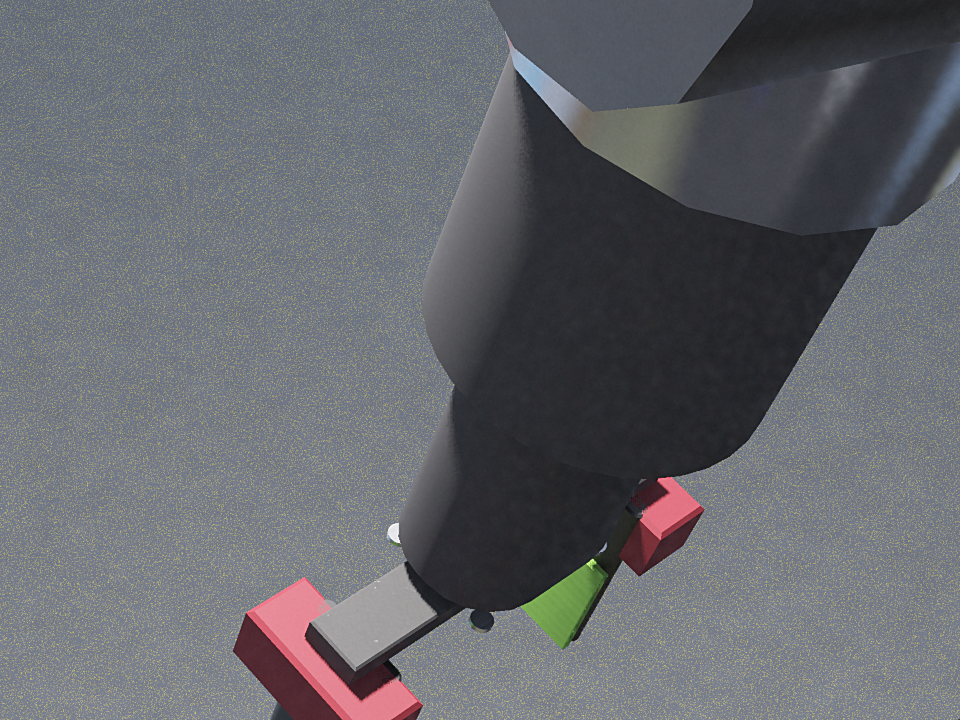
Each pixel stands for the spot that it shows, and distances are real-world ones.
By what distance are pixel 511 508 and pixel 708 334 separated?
0.066 metres

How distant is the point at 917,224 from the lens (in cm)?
303.3

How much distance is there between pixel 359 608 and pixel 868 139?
6.08 inches

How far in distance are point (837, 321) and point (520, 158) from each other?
2.529 metres

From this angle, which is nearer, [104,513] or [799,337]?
[799,337]

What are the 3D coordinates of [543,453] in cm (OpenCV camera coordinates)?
(1.1, 1.6, 34.1)

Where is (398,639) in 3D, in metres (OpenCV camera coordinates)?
(-0.016, 0.054, 0.386)

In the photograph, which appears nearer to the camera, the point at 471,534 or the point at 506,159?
the point at 506,159

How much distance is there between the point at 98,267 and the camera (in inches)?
115.42

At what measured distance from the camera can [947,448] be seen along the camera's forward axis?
8.309 ft

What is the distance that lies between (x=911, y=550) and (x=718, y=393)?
6.856 feet

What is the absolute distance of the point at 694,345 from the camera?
31.8 centimetres

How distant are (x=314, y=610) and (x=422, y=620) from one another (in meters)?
0.021

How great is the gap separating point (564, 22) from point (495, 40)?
3403 millimetres

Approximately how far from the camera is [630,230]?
304 millimetres

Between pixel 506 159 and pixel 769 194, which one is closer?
pixel 769 194

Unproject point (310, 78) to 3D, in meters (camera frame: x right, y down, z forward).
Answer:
(-0.293, -0.487, 3.491)

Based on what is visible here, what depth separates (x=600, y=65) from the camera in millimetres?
260

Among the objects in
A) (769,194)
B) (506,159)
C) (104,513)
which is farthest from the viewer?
(104,513)

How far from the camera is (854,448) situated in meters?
2.533

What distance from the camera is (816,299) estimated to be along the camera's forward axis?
32.2 centimetres

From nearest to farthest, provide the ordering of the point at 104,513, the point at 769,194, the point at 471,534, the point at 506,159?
the point at 769,194
the point at 506,159
the point at 471,534
the point at 104,513

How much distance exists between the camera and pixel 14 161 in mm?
3224
